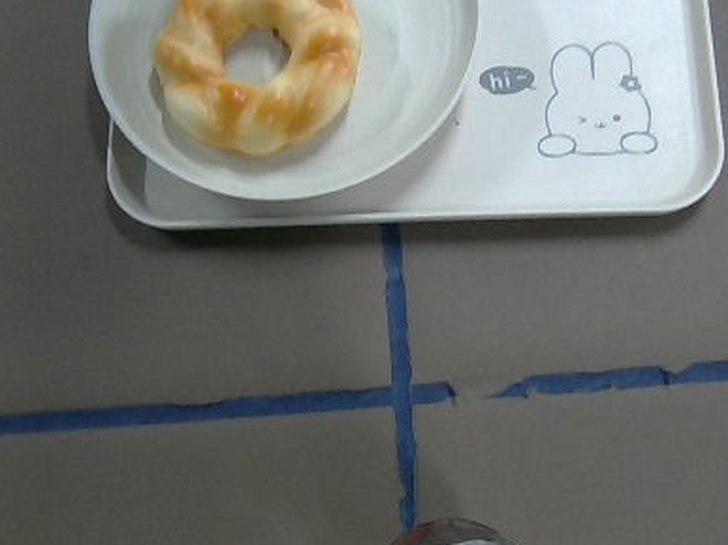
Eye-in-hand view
(1) Checking: how far is point (595,224) from my camera right now?
Solution: 430 mm.
(2) Report the depth value at point (200,453).
Solution: 416 mm.
(3) How far apart, point to point, are point (644,115) and point (283,404)?
Solution: 234 mm.
(4) How far from the camera would you say point (644,115) is?
Solution: 442 mm.
(5) What is the depth value of point (190,527)?
Solution: 407 mm.
(6) Distance of point (512,284) relative to point (200,453)?
Solution: 171 mm.
(7) How far does point (512,284) lie from the point of view of this shot?
Solution: 425 mm.
(8) How far away does point (283,404) sit from the point where this was shot?
Solution: 419 mm.
